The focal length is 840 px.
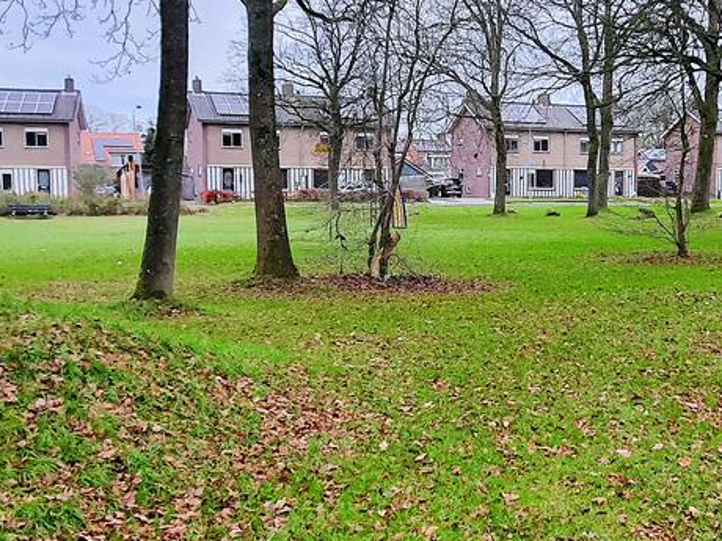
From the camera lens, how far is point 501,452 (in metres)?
5.74

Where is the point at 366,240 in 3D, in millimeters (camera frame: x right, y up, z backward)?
(137, 552, -15658)

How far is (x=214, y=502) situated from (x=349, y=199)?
10749 millimetres

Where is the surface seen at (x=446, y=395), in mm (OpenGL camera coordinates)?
(747, -1083, -7190)

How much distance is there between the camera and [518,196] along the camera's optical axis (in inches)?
2495

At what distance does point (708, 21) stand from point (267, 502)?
17.2 m

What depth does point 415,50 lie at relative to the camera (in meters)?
13.6

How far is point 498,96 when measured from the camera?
109ft

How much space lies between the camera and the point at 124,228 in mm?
31654

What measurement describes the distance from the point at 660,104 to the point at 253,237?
13535mm

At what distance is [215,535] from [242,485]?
649mm

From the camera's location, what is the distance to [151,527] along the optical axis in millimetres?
4733

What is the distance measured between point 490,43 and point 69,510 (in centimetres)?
3067

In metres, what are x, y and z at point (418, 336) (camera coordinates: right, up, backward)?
(0.68, -0.76, -9.68)

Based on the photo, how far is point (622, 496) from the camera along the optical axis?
4.88 meters

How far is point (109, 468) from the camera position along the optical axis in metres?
5.18

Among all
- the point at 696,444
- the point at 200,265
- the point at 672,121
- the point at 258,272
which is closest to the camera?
the point at 696,444

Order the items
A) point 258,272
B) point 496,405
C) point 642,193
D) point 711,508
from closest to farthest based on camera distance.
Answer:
1. point 711,508
2. point 496,405
3. point 258,272
4. point 642,193

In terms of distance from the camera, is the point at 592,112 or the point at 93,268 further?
the point at 592,112

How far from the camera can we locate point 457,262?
17871mm

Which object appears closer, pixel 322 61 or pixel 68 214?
pixel 322 61

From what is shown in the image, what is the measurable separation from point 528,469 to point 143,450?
245 cm

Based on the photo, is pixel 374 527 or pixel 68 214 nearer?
pixel 374 527
